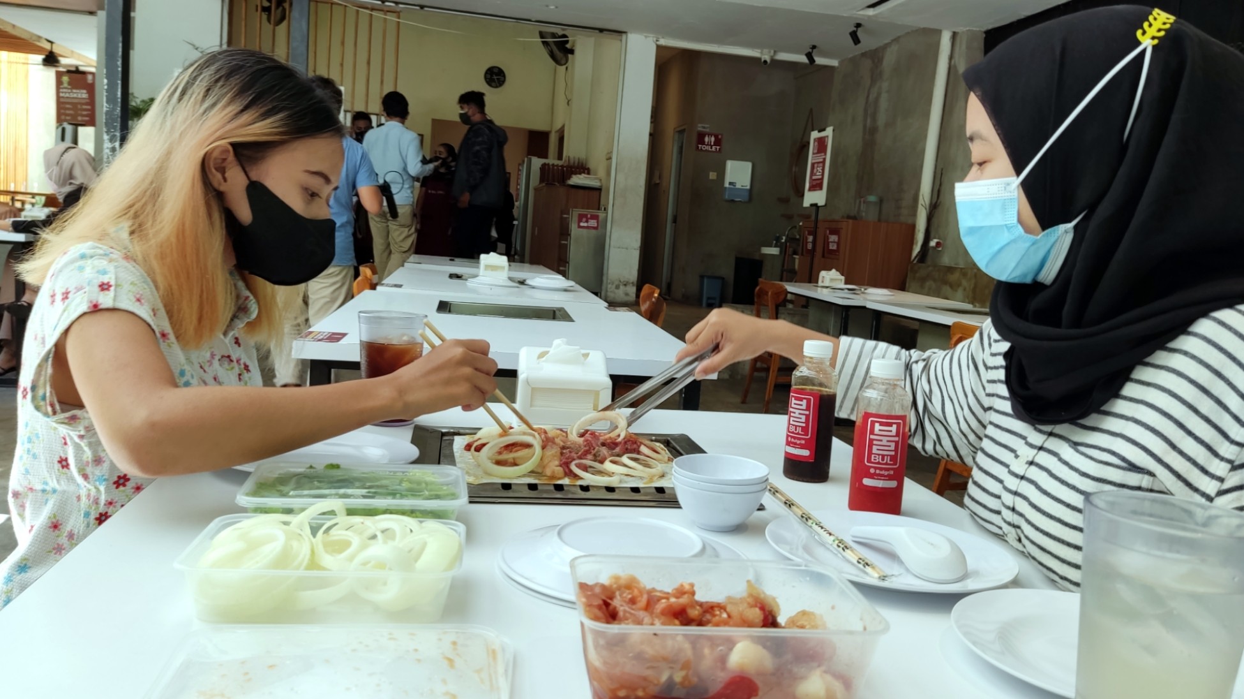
Could you estimate how far the container of green vegetable at (357, 489) is from the camera? Answer in a sentence.

In camera coordinates, the container of green vegetable at (357, 489) has a depth of 0.817 m.

Please tell me whether the container of sliced onion at (321, 567) or the white plate at (884, 557) is farther from the camera. Answer in a sentence.

Ranking the container of sliced onion at (321, 567) and the white plate at (884, 557) by depth, the farther comes out as the white plate.

Can you estimate how long the container of green vegetable at (357, 489) is? Answer in a sentence.

A ruler laid along the container of green vegetable at (357, 489) would read about 0.169 m.

How long is the white plastic container at (337, 662), measured along its longest visible side? Answer in a sentence.

The object referred to as the white plastic container at (337, 662) is roughly 0.188 m long.

